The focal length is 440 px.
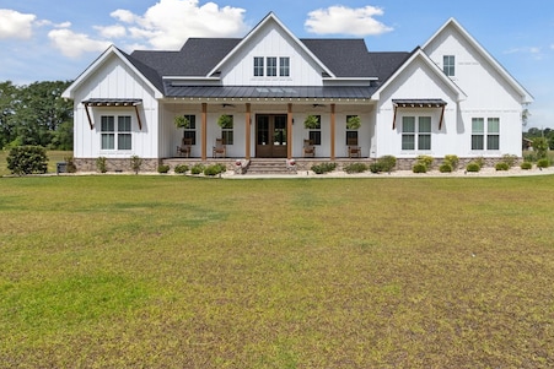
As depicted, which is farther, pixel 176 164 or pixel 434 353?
pixel 176 164

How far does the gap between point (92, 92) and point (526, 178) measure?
74.4 feet

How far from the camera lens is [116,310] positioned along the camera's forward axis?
14.4 ft

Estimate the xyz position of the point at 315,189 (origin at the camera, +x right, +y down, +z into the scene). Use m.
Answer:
(1.40, 0.17, 15.84)

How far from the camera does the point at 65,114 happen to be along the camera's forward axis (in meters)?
76.6

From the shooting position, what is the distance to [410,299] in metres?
4.54

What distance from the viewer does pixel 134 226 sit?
8820 millimetres

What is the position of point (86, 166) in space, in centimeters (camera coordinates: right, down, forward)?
(-1052, -104, 2497)

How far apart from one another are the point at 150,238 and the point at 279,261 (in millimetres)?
2726

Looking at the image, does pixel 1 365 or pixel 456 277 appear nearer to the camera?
pixel 1 365

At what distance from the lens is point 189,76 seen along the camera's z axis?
1059 inches

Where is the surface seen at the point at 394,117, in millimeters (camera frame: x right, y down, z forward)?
(6684, -3824, 24350)

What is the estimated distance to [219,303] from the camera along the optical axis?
14.9 ft

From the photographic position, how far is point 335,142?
26948 mm

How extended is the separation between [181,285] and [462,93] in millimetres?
23186

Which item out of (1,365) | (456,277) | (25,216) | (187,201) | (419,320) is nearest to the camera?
(1,365)

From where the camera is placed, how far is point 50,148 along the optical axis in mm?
66651

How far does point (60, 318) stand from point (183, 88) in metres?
23.3

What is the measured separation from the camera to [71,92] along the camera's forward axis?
79.7 ft

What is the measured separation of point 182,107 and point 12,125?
5672 centimetres

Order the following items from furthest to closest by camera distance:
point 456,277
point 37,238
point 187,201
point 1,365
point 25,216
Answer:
1. point 187,201
2. point 25,216
3. point 37,238
4. point 456,277
5. point 1,365

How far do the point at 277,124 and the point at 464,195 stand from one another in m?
15.1

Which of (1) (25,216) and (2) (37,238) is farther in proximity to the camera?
(1) (25,216)
